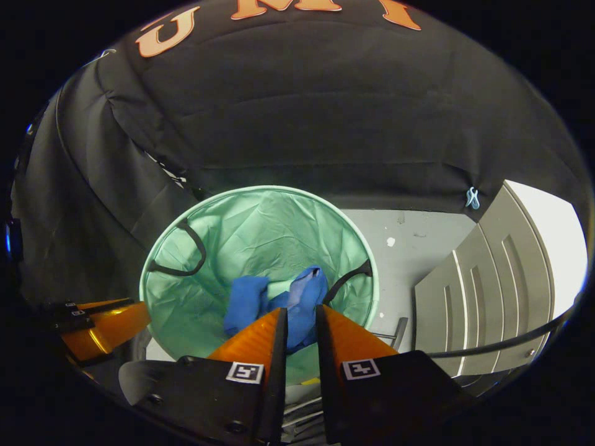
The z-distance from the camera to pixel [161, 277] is 26.2 cm.
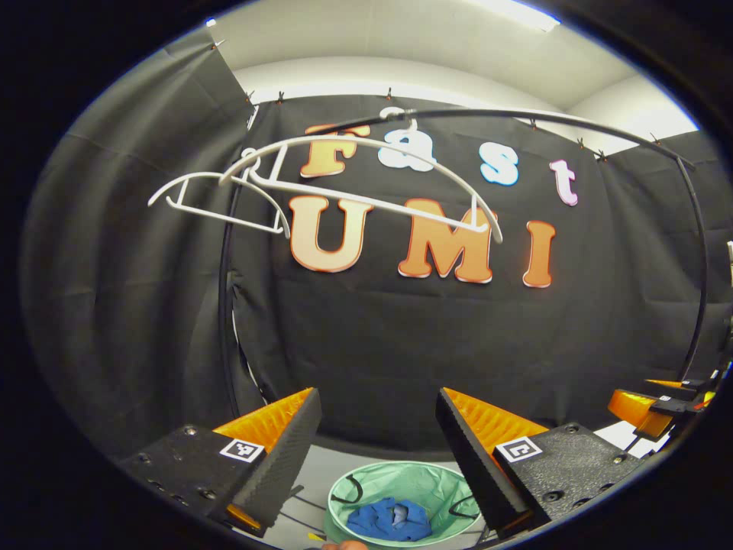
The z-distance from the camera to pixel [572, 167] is 81.5 cm.
